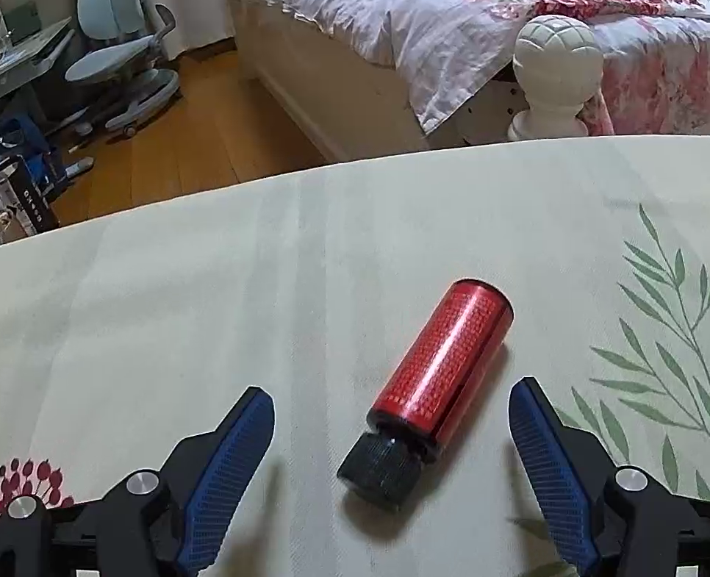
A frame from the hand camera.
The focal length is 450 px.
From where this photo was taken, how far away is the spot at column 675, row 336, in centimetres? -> The spot at column 675, row 336 is at a depth of 13.2 centimetres.
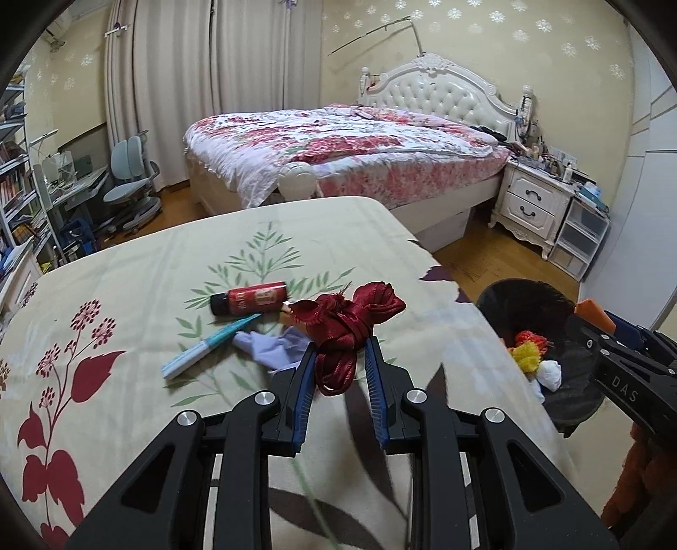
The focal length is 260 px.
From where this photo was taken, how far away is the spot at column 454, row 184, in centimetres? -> The spot at column 454, row 184 is at a depth of 108.5 centimetres.
